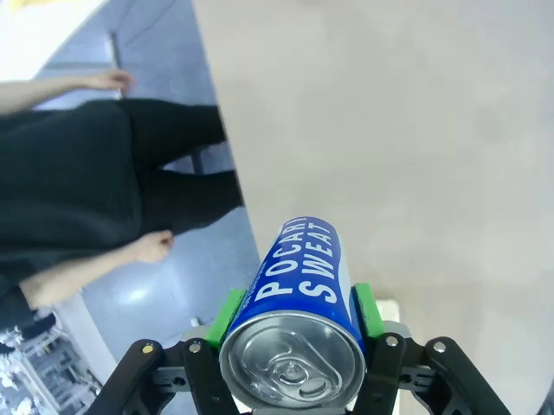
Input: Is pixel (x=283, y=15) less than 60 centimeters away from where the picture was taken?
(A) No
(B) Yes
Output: (B) Yes
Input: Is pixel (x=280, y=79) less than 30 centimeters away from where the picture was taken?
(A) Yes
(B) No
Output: (B) No
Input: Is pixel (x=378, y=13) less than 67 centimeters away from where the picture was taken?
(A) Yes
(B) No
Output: (A) Yes
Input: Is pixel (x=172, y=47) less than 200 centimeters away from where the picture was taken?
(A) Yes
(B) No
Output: (A) Yes
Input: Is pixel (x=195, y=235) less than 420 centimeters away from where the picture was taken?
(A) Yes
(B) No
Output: (A) Yes
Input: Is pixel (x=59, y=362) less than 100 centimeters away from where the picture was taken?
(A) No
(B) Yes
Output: (A) No
